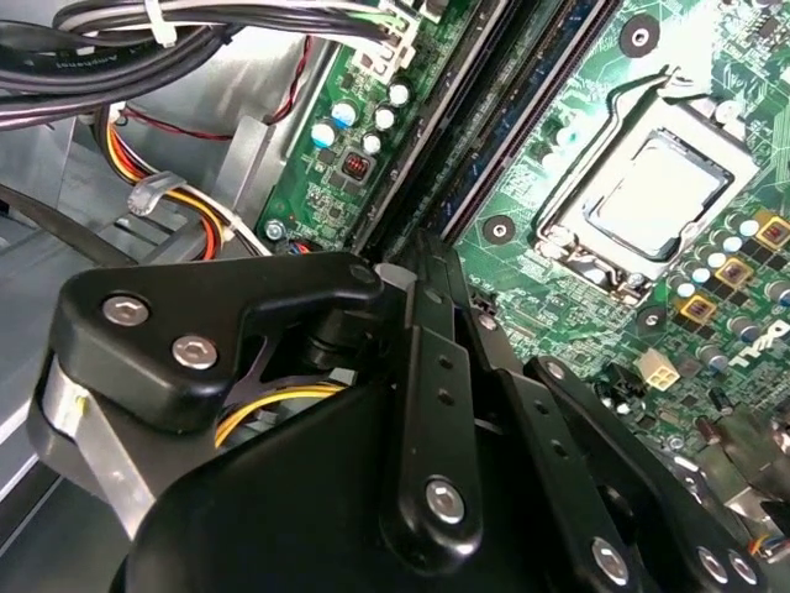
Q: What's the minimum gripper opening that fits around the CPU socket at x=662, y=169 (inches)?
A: 2 inches wide.
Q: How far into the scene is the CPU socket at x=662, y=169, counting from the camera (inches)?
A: Looks like 6 inches.
